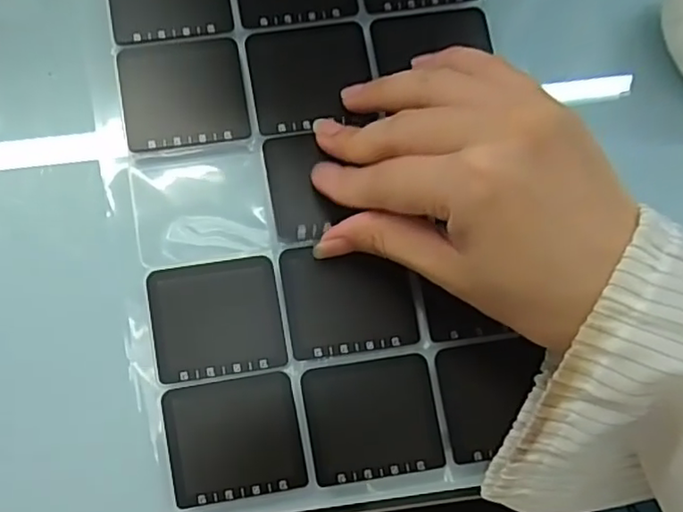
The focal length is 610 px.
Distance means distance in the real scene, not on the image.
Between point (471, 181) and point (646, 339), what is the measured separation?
0.244 feet

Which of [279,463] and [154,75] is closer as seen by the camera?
[279,463]

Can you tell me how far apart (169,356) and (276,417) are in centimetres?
5.3

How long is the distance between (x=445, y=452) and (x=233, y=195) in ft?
0.48

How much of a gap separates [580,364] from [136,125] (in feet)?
0.68

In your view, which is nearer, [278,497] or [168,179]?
[278,497]

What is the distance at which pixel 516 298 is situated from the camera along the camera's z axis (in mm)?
220

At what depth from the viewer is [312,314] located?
266 mm

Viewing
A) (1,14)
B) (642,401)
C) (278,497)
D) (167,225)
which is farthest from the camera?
(1,14)

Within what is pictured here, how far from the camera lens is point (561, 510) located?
0.25 meters

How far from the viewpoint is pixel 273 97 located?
292 mm

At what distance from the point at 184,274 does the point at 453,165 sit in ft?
0.40

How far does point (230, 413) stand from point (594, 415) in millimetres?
137

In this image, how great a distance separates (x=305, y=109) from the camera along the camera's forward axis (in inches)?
11.57

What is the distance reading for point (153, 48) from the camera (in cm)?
29.0

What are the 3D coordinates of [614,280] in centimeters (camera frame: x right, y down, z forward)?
(8.8, 1.0, 21.4)

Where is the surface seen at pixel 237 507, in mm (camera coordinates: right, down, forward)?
(-43, 104, 238)

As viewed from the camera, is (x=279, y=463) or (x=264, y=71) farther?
(x=264, y=71)

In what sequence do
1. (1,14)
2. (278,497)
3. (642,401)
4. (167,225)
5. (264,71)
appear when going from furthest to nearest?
(1,14), (264,71), (167,225), (278,497), (642,401)

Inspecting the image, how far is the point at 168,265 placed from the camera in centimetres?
26.2

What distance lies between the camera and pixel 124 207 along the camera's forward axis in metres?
0.27

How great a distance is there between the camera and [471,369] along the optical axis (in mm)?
270

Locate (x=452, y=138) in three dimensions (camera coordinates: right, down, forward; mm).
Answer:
(37, -39, 228)
